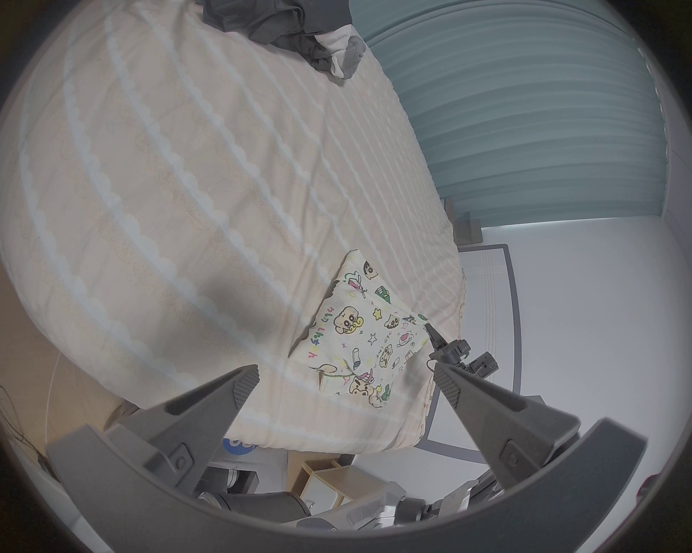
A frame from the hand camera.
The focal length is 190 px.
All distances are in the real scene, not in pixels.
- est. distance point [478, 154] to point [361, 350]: 62.6 inches.
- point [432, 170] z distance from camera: 51.7 inches.
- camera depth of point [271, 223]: 9.2 inches.
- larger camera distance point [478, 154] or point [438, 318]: Point [478, 154].
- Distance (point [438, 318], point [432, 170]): 49.1 inches.
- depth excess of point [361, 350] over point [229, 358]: 4.1 inches.
